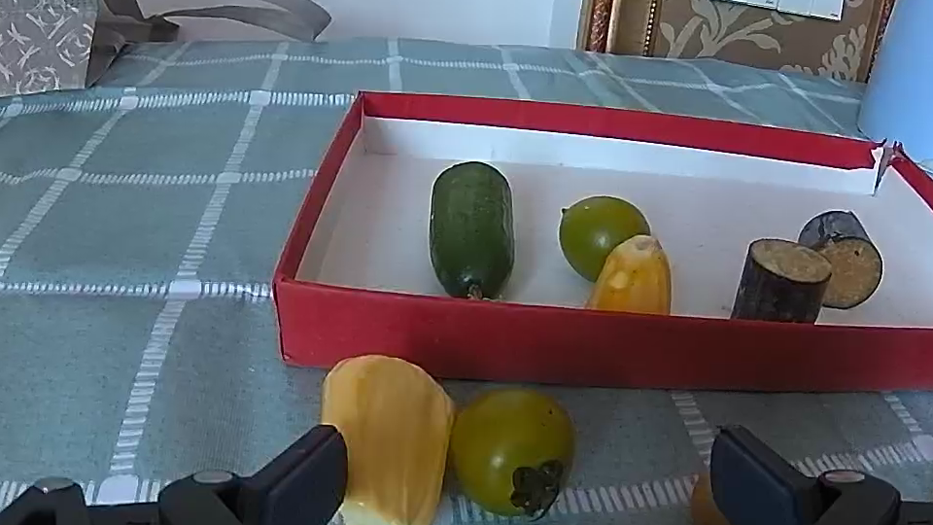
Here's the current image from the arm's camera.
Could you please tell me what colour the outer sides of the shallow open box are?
The outer sides of the box are red.

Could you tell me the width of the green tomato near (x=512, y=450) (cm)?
3.2 centimetres.

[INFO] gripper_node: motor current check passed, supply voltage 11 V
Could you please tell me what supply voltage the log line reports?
The log line reports a supply voltage of 11 V.

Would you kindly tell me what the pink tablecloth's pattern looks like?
The cloth is actually blue-green, with white checked lines.

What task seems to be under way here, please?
The gripper seems to be picking up pieces of produce and placing them in the box.

